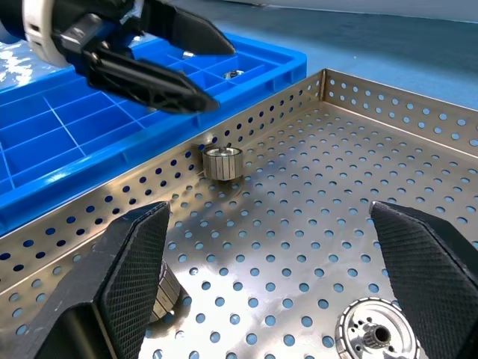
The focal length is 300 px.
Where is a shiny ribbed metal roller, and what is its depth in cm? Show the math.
Position in the image: (222, 162)
Endpoints: (203, 164), (243, 164)
Apparent span = 243 - 203 = 40 px
Actual span ~ 3.6 cm
Depth = focal length * actual span / apparent span = 300 * 3.6 / 40 = 27.0 cm
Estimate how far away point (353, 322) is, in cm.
15.2
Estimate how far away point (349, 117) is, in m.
0.328
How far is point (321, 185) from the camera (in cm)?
25.4
